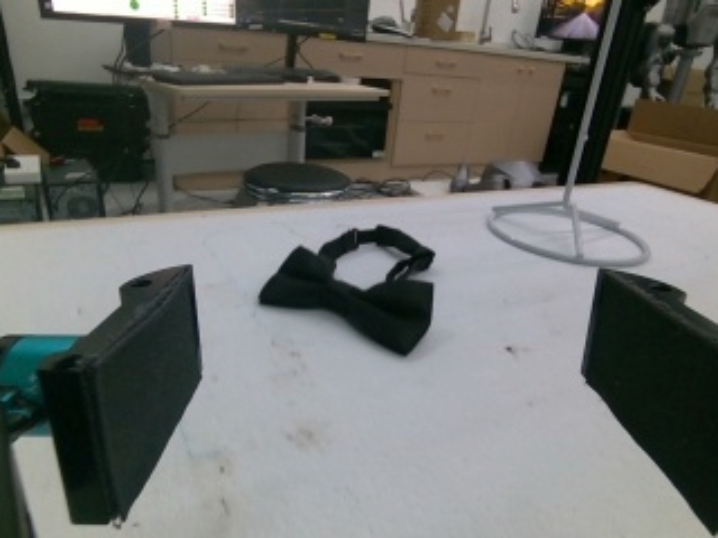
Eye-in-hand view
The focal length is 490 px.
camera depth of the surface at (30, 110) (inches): 87.0
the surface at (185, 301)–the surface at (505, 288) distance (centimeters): 27.6
